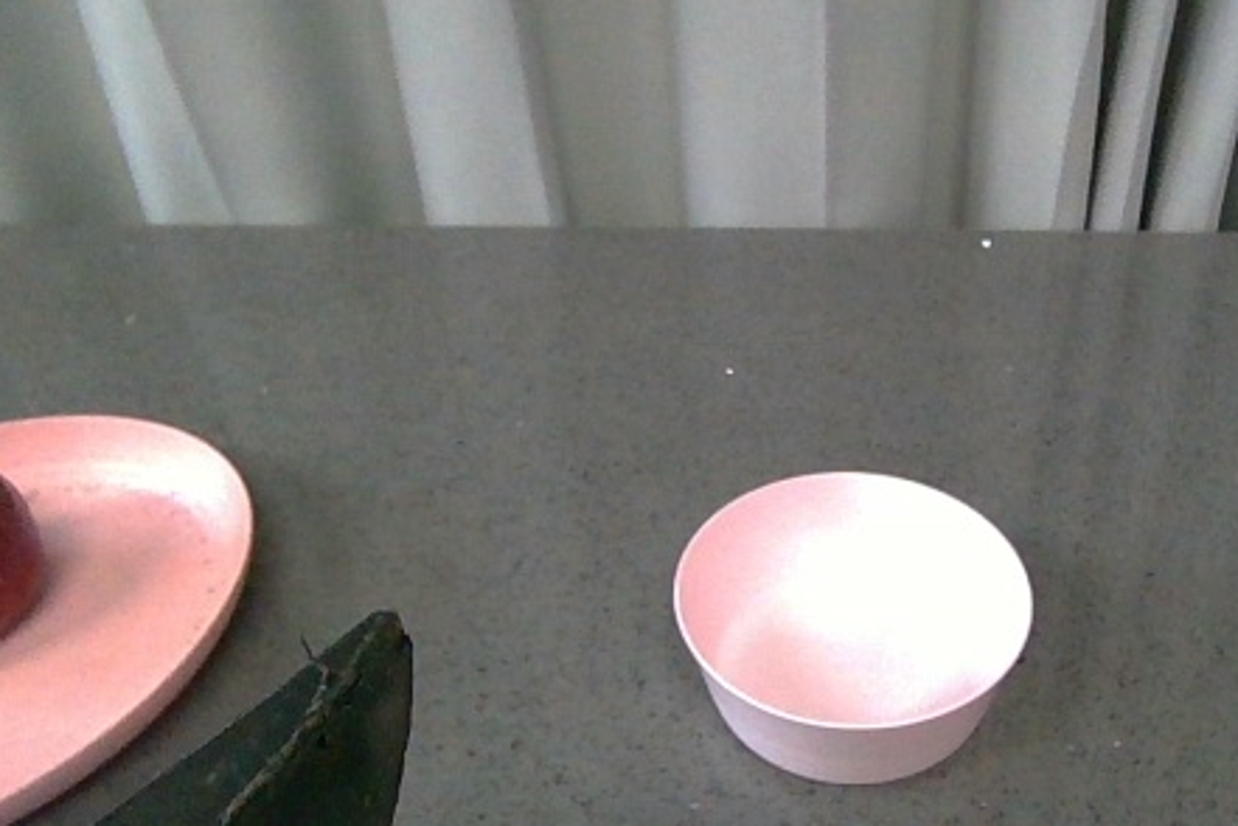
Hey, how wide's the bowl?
4.7 inches
